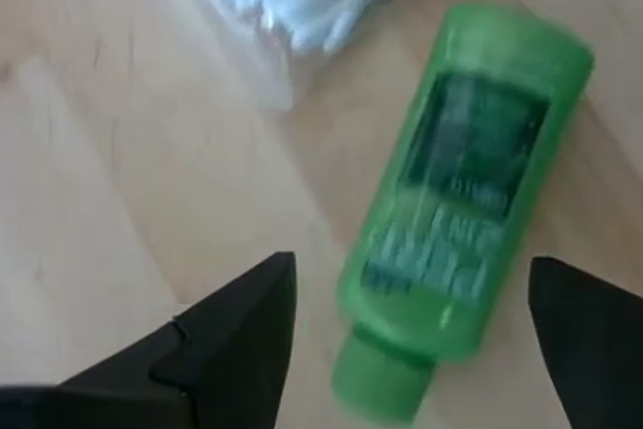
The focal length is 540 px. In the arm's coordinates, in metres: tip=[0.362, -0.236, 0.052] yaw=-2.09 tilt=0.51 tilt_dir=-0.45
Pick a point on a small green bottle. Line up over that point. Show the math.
Small green bottle: at (461, 195)
Going straight down, the gripper lands at: (412, 276)
Offset right in the picture ≈ 0.011 m
Offset up in the picture ≈ 0.018 m
Picture right, in the arm's axes = (cos(yaw), sin(yaw)) = (cos(-2.09), sin(-2.09)) = (-0.496, -0.868)
Picture up, in the arm's axes = (-sin(yaw), cos(yaw)) = (0.868, -0.496)
Move = offset right × picture right + offset up × picture up = 0.011 × (-0.496, -0.868) + 0.018 × (0.868, -0.496) = (0.010, -0.018) m
New position = tip + move = (0.362, -0.236) + (0.010, -0.018) = (0.372, -0.254) m
Distance to move = √(0.010² + (-0.018)²) = 0.021 m
Lined up before the move (within 0.02 m)? 0.021 ≥ 0.02, so no
